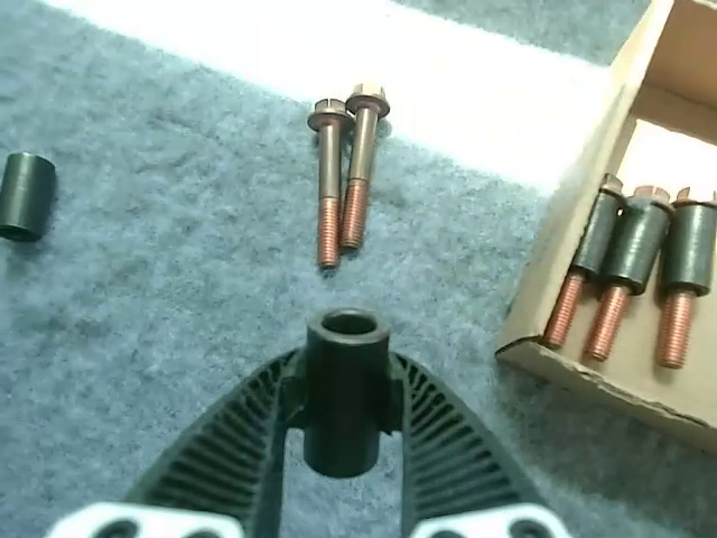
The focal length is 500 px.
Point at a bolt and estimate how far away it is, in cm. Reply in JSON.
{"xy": [366, 101], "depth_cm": 22.1}
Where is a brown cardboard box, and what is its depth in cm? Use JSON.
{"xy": [663, 72], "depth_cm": 22.8}
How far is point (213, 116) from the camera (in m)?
0.234
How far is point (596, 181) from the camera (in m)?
0.168
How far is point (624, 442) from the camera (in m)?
0.193
